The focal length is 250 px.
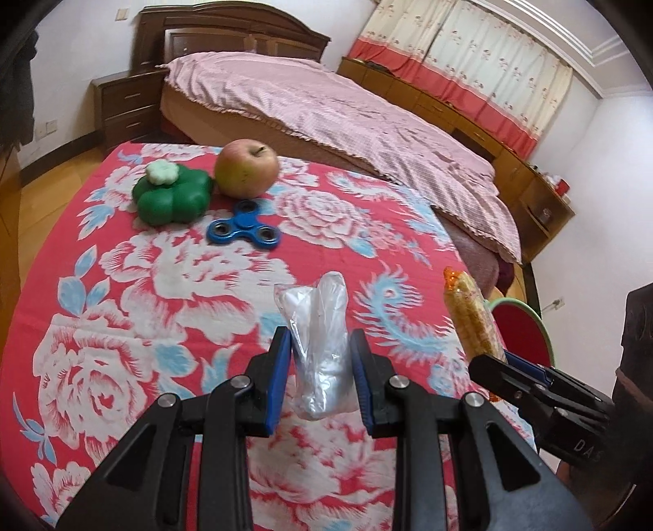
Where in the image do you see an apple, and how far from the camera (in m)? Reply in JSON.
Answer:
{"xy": [247, 174], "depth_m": 0.231}

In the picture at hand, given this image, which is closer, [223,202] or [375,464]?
[375,464]

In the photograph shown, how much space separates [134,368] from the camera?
0.421 ft

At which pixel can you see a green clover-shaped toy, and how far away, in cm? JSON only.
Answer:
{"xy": [172, 196], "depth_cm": 20.4}

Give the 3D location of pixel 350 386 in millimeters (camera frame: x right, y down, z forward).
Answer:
(13, 54, 108)

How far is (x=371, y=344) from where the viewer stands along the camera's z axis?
0.681 feet

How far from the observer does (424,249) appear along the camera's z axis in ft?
1.10

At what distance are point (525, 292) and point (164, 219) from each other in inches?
93.21

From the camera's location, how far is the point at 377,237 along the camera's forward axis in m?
0.31

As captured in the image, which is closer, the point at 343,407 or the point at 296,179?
the point at 343,407

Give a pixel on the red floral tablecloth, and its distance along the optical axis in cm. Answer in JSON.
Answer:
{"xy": [163, 294], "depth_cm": 17.1}

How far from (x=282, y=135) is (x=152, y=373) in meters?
0.84

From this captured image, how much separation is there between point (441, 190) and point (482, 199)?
165 millimetres

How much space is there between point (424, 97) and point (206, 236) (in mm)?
3113

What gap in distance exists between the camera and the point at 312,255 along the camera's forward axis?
9.96 inches

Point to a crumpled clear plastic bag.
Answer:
[323, 347]

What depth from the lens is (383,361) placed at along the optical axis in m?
0.09

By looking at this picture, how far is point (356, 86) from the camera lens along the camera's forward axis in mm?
1756

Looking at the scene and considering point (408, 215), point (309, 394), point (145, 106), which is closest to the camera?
point (309, 394)

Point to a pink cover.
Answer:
(347, 110)

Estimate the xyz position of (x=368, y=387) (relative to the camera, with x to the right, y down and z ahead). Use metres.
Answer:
(0.015, 0.039, 0.077)

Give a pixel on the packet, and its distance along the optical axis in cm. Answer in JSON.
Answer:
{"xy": [474, 315], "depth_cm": 13.4}

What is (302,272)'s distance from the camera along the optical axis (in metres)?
0.23
